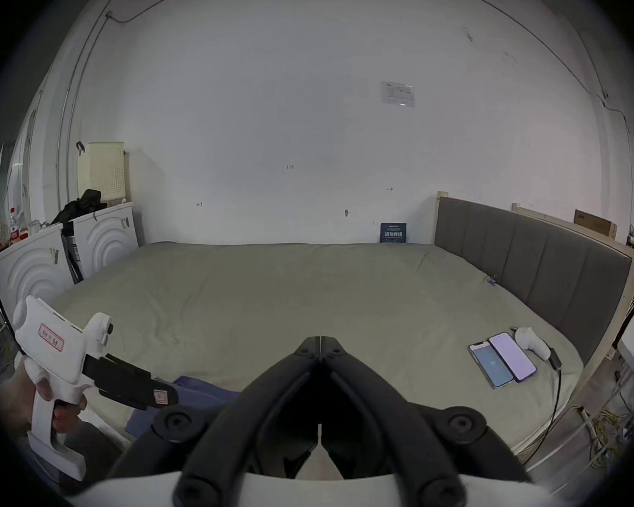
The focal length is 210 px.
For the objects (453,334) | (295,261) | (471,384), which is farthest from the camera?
(295,261)

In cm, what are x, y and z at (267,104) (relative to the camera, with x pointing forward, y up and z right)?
(101.4, 90.0, -30.7)

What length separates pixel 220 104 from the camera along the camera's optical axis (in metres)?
1.003

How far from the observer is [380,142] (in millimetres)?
1082

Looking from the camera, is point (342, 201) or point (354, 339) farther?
point (342, 201)

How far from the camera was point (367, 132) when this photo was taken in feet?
3.495

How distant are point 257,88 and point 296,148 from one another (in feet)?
1.628

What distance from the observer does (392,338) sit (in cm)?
45.8

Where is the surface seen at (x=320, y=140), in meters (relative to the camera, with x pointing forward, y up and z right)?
(1.091, 0.660, 0.017)

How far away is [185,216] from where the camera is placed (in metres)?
1.247

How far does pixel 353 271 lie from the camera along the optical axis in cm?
83.3

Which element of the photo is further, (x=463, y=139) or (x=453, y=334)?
(x=463, y=139)

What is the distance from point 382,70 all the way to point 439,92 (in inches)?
16.56

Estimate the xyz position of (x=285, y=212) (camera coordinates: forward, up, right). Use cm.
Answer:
(123.4, 24.8, -19.2)

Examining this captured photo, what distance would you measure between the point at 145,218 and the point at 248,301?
1.372 m

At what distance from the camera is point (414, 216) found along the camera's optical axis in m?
1.224

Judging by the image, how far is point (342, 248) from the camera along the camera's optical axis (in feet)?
3.708

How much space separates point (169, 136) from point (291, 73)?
0.940m

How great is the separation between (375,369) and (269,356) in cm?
23.1

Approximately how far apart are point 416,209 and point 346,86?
0.896 m

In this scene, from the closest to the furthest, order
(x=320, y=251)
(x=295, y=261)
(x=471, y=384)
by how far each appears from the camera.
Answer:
(x=471, y=384) < (x=295, y=261) < (x=320, y=251)

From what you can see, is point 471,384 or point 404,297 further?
point 404,297

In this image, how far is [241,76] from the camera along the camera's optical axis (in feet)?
3.078
